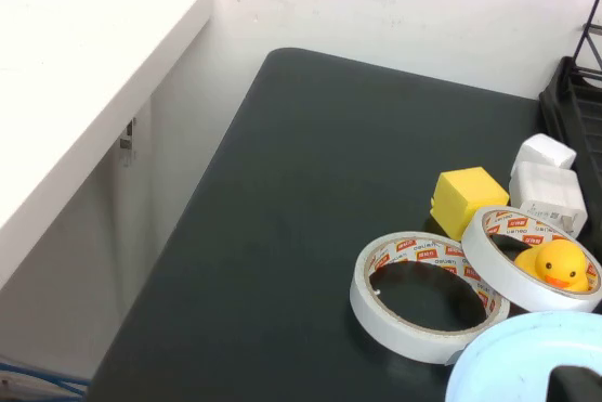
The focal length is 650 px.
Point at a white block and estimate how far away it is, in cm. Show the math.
Position in the image: (545, 191)
Endpoints: (514, 174), (585, 210)
Span in the image = √((585 − 514)² + (210 − 174)²) = 80 px
True span ≈ 5.9 cm
Distance from the camera = focal length × true span ÷ span in the image = 650 × 5.9 ÷ 80 = 47.9 cm
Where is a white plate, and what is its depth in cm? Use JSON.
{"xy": [499, 379], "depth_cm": 37.0}
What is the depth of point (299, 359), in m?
0.36
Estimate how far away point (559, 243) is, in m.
0.42
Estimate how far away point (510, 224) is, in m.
0.46
